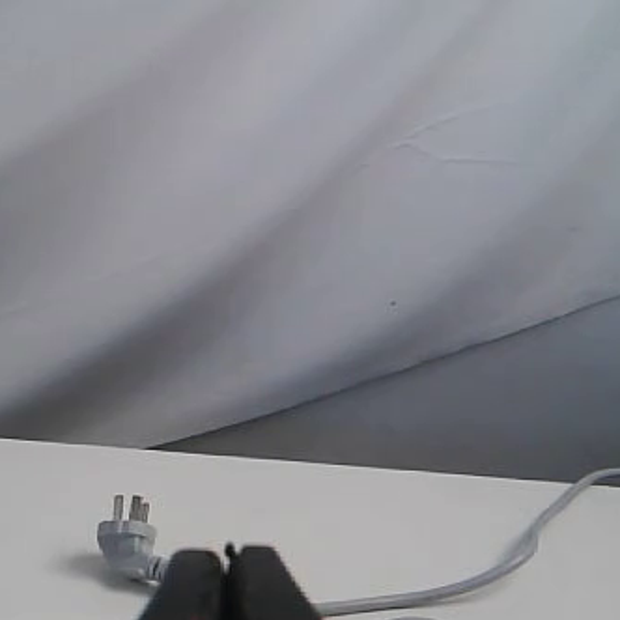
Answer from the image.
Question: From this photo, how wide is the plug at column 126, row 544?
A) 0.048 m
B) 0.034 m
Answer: B

